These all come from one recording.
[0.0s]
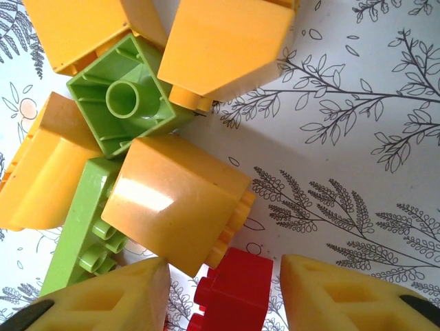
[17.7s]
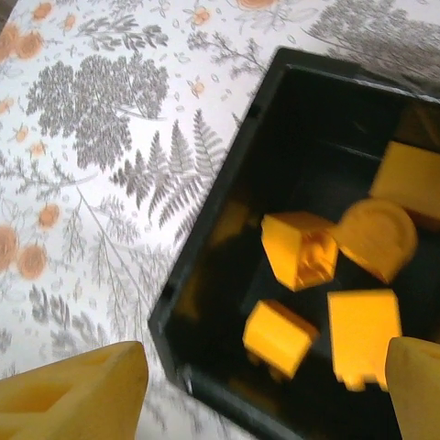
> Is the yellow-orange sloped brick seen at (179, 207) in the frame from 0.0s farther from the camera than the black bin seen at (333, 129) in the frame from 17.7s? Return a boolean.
false
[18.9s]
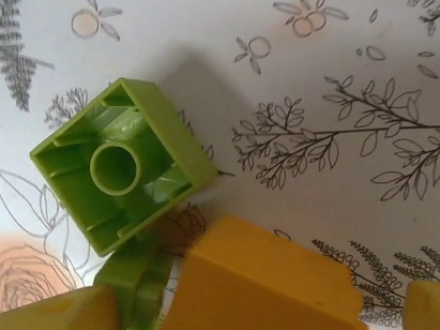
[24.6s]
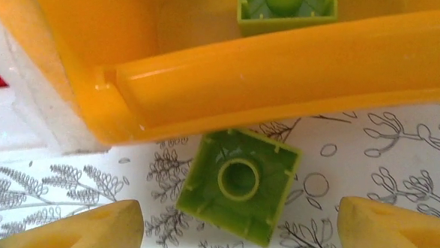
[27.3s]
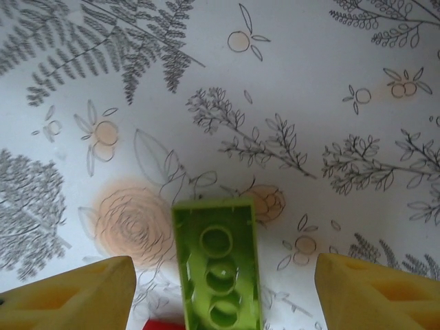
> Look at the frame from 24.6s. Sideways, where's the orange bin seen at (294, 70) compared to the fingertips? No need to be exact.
right by 13 millimetres
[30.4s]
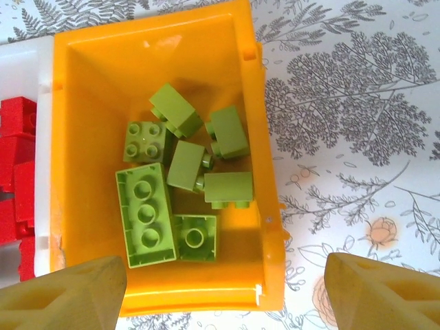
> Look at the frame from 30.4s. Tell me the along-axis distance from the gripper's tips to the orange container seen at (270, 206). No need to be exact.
about 39 millimetres
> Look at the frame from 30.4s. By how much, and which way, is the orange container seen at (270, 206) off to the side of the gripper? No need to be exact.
right by 22 millimetres
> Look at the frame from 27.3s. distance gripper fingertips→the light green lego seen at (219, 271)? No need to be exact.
about 17 millimetres
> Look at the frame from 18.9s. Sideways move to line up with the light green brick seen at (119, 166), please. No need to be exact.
left by 36 millimetres
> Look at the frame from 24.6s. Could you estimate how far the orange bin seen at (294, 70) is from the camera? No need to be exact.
about 71 millimetres
